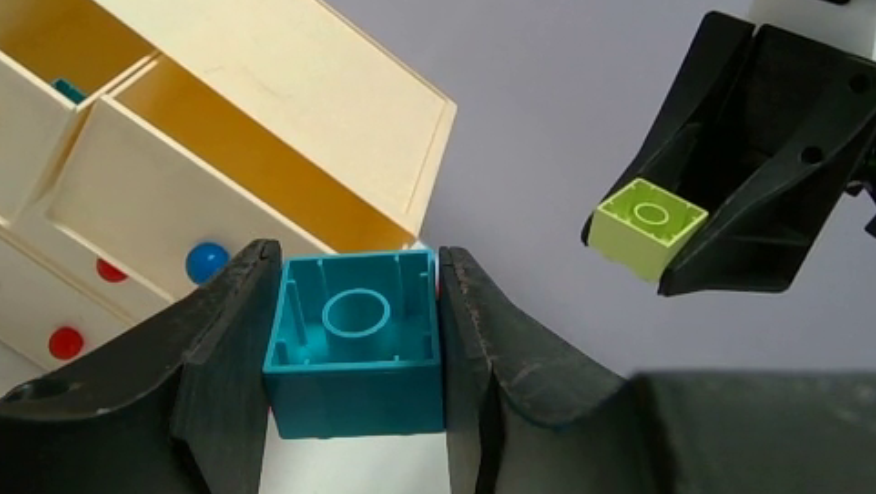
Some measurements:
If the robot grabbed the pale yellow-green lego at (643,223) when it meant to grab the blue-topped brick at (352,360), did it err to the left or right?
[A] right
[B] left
A
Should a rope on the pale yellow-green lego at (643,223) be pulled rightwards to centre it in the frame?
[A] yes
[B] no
B
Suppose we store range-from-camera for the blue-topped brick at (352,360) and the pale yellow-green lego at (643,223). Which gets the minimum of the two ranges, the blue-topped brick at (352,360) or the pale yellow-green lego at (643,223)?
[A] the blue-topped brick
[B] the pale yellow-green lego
A
